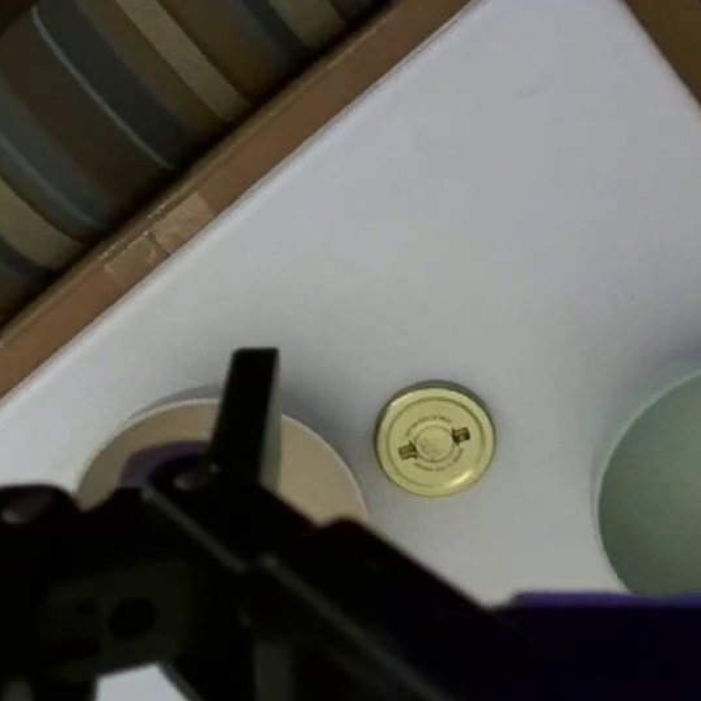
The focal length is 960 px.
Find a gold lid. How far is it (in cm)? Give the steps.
Pixel: (435, 440)
Edges: (375, 440), (494, 440)
Size in pixels = 494 - 375 = 119 px
Real size ~ 6.7 cm
Distance from the camera = focal length * real size / size in pixels = 960 * 6.7 / 119 = 54.1 cm
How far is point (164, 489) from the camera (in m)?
0.113
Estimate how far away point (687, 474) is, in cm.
53.2
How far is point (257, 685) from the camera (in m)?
0.098
